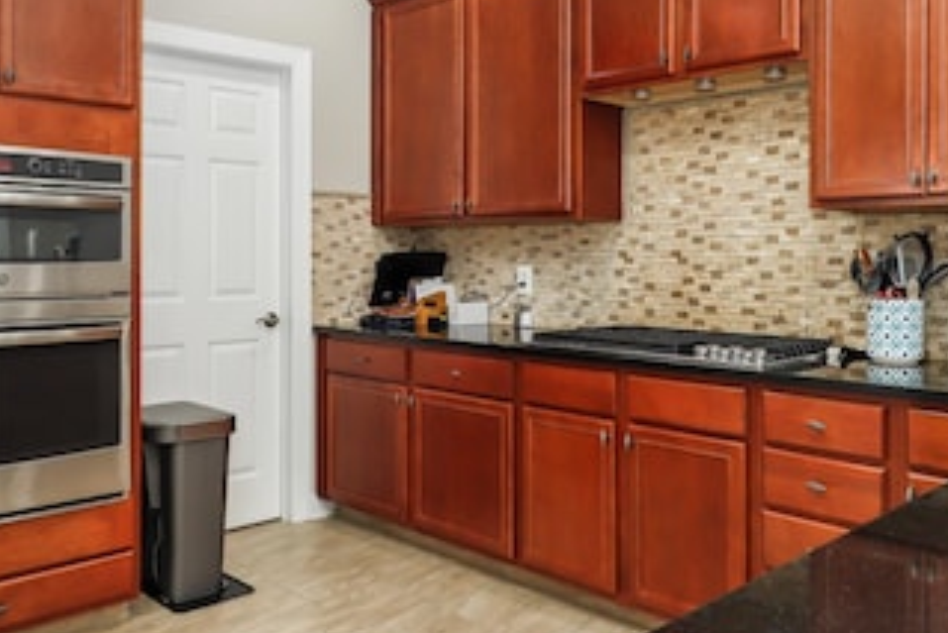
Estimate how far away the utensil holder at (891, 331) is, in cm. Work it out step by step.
Opposite edges: (895, 297), (895, 367)
Real size ≈ 20.9 cm
Size in the image = 367 - 297 = 70 px
Focal length ≈ 960 px
Distance from the camera = focal length · real size / size in the image = 960 · 20.9 / 70 = 286.6 cm
